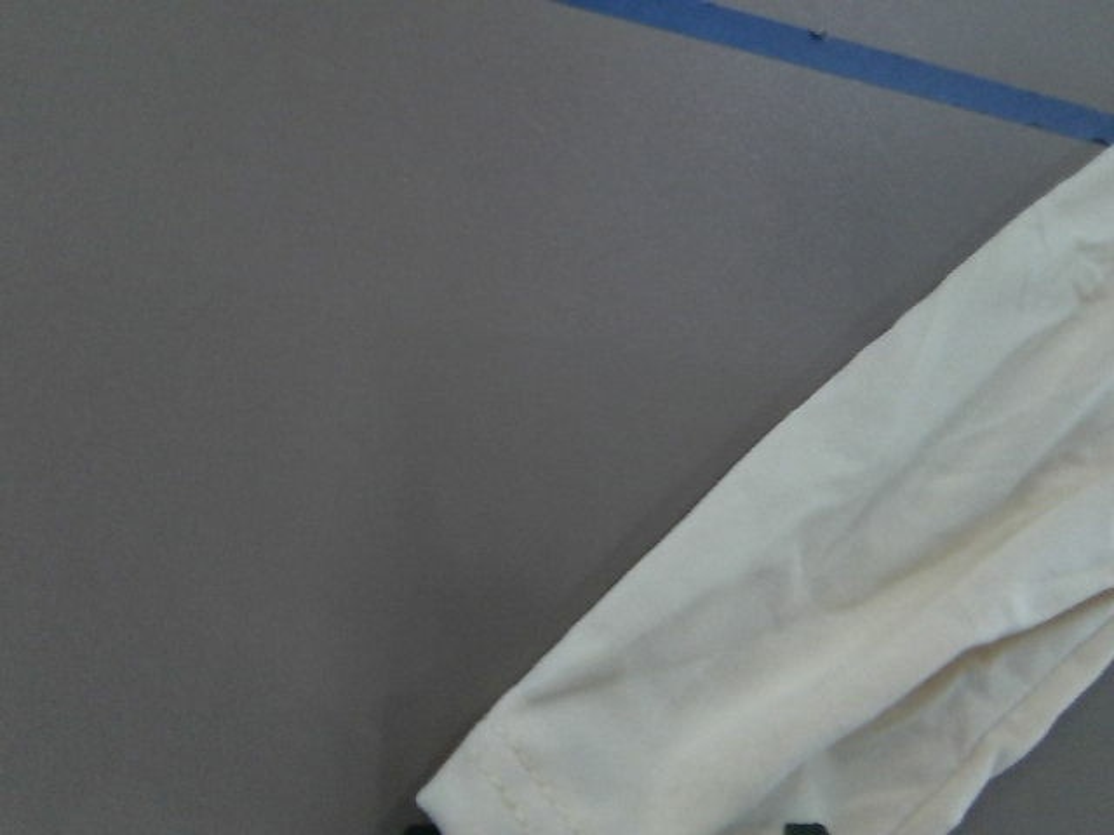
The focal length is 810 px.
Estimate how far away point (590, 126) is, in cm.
17.9
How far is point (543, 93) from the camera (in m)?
0.177
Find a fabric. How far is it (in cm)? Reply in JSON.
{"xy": [876, 613], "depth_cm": 17.5}
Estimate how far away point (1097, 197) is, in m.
0.209
